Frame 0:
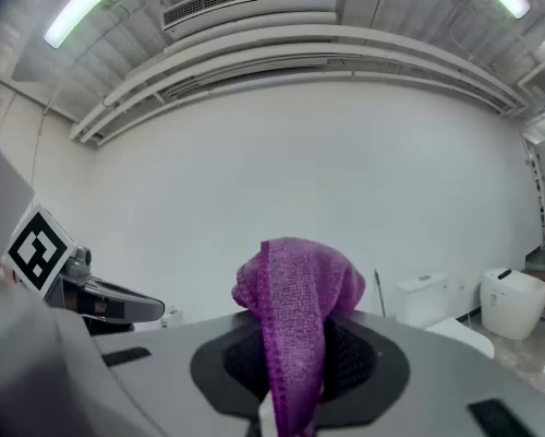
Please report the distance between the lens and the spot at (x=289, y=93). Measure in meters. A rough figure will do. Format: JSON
{"answer_m": 1.3}
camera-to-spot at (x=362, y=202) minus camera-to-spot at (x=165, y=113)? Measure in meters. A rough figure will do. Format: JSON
{"answer_m": -0.4}
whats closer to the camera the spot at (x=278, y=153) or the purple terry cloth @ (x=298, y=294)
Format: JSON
{"answer": "purple terry cloth @ (x=298, y=294)"}
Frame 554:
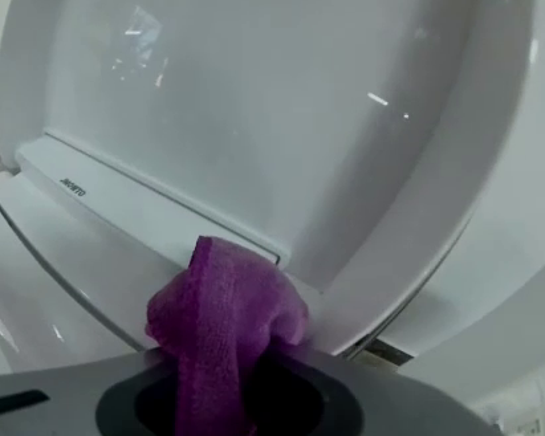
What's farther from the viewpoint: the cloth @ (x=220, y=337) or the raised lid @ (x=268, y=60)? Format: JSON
{"answer": "raised lid"}
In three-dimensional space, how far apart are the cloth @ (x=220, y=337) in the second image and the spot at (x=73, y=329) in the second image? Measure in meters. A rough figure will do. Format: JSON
{"answer_m": 0.1}
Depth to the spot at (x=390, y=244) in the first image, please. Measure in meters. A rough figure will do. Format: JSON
{"answer_m": 1.1}
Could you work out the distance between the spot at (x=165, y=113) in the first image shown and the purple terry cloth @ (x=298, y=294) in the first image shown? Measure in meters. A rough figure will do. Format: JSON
{"answer_m": 2.2}
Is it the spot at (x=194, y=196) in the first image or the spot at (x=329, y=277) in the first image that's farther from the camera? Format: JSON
{"answer": "spot at (x=194, y=196) in the first image"}
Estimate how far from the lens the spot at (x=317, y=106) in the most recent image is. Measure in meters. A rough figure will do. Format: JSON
{"answer_m": 0.1}
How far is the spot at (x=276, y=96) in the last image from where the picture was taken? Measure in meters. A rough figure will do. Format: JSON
{"answer_m": 0.1}
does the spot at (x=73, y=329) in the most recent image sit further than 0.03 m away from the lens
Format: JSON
{"answer": true}
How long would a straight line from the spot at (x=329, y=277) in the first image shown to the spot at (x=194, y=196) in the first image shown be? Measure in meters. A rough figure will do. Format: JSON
{"answer_m": 1.5}
